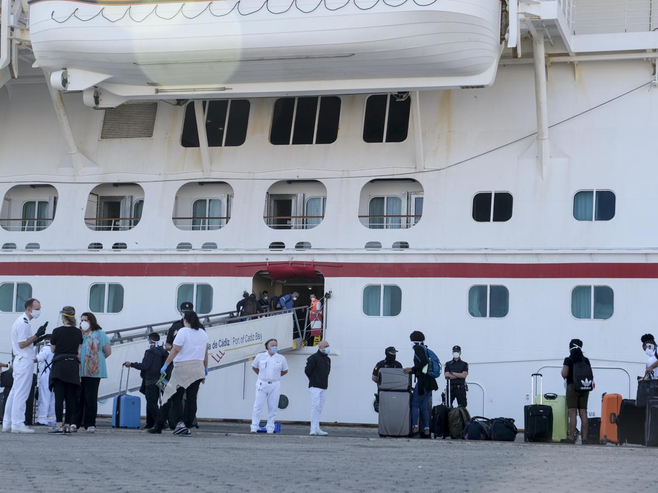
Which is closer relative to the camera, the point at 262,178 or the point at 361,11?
the point at 361,11

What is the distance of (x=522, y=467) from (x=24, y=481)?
464 cm

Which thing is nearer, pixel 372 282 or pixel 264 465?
pixel 264 465

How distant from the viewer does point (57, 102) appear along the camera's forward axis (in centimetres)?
2087

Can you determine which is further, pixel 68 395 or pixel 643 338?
pixel 643 338

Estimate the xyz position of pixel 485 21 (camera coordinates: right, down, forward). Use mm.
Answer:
(2762, -3994, 16780)

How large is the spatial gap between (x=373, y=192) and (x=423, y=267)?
2419 millimetres

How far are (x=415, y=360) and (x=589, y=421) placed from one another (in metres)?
2.89

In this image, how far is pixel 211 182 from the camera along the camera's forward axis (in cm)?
2094

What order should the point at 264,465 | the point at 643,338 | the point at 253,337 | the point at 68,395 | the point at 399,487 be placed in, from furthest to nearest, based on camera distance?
the point at 253,337 > the point at 643,338 > the point at 68,395 > the point at 264,465 > the point at 399,487

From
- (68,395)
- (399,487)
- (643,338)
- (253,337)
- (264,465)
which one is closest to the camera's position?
(399,487)

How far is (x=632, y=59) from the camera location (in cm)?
1882

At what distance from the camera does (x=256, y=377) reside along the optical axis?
1962cm

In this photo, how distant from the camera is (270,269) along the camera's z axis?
772 inches

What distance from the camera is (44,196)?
22606 millimetres

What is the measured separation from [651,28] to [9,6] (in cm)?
1314

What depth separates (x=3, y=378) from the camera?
57.6 feet

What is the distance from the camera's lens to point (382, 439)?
13667mm

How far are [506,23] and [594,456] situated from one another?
961 centimetres

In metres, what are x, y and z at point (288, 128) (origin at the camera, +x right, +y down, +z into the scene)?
(-0.90, -2.61, 20.93)

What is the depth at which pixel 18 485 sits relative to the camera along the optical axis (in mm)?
7116

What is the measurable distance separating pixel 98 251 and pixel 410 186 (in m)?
6.88

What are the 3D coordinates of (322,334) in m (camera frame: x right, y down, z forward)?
(-0.14, 1.81, 19.35)
